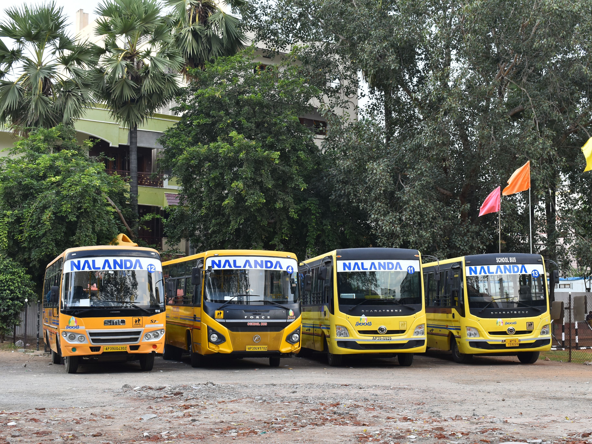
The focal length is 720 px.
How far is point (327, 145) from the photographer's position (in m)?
28.8

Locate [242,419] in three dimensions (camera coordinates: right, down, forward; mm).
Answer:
(-681, 2516, 9154)

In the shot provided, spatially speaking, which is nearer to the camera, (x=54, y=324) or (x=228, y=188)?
(x=54, y=324)

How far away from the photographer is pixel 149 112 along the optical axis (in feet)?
91.1

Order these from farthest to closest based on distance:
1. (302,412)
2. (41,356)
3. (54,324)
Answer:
(41,356)
(54,324)
(302,412)

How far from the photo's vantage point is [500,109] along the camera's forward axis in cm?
2286

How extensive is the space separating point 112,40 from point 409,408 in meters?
21.7

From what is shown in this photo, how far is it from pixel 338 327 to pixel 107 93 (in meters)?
14.9

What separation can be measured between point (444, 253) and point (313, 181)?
6344 mm

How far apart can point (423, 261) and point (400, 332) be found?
7.85m

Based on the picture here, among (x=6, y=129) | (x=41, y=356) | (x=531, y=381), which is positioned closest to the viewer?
(x=531, y=381)

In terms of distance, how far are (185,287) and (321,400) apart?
8595 mm

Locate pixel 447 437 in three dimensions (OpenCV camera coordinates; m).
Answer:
(1.68, 2.38, 7.91)

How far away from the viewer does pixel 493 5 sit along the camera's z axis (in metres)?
22.8

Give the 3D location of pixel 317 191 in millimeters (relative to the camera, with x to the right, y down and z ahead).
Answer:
(855, -1200, 28338)

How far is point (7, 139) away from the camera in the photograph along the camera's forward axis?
1392 inches

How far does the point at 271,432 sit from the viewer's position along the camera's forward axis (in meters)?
8.32

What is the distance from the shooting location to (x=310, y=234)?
27.1 meters

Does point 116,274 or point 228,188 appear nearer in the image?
point 116,274

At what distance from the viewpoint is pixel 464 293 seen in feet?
59.8

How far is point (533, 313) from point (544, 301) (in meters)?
0.45

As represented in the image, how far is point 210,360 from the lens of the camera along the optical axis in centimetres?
1986

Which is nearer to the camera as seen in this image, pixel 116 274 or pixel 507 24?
pixel 116 274
